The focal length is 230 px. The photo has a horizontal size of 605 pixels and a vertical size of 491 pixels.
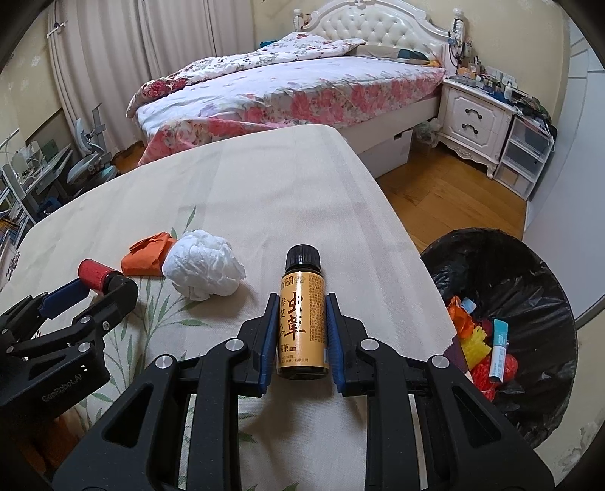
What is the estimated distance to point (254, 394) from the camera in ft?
0.21

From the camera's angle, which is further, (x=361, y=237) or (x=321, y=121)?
(x=321, y=121)

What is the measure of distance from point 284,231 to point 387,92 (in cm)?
100.1

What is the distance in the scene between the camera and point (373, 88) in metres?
0.75

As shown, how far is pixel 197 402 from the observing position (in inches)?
1.92

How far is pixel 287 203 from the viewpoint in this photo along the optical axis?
0.19 meters

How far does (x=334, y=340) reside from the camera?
0.282 ft

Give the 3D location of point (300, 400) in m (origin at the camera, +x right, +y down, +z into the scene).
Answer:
(-0.001, 0.077, 0.095)

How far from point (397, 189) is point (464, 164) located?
2.361 feet

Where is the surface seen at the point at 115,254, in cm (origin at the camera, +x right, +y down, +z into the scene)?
(-18.1, 1.0, 17.1)

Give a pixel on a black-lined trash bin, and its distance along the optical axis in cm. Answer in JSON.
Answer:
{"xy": [492, 238], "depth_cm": 22.7}

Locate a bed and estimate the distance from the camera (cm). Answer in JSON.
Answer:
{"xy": [284, 83], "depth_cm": 59.2}

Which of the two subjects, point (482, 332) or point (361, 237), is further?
point (482, 332)

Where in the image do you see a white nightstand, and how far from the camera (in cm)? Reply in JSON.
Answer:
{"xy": [473, 113], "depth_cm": 103.6}

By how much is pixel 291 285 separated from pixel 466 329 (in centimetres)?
19.2

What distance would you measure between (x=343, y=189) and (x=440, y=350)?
14.3 centimetres

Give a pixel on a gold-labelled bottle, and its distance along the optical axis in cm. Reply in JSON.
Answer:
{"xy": [303, 317], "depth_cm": 10.0}

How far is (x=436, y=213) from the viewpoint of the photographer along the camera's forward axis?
103.0 cm

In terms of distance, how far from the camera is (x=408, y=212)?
3.449 feet

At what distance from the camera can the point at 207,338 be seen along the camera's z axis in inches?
4.72

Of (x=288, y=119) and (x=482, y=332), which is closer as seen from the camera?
(x=482, y=332)

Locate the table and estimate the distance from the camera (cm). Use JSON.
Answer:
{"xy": [265, 181], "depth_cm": 21.0}
